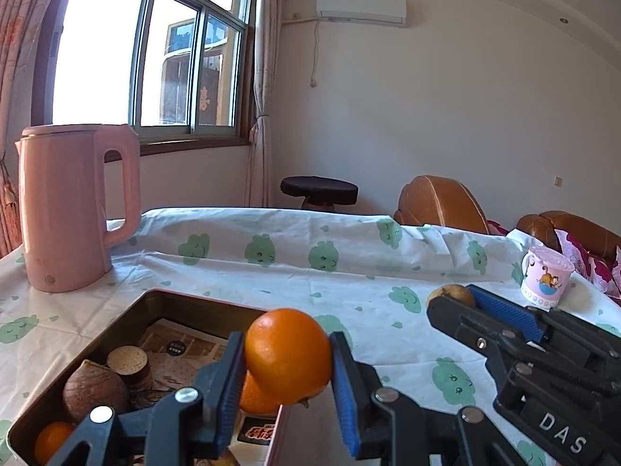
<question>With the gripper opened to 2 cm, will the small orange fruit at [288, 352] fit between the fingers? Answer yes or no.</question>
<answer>no</answer>
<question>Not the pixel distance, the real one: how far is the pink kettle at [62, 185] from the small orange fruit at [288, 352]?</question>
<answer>The distance is about 34.3 cm.</answer>
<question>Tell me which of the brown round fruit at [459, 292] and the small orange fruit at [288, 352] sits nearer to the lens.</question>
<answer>Looks like the small orange fruit.</answer>
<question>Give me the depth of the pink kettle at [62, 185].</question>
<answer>The camera is 26.3 cm from the pink kettle at [62, 185].</answer>
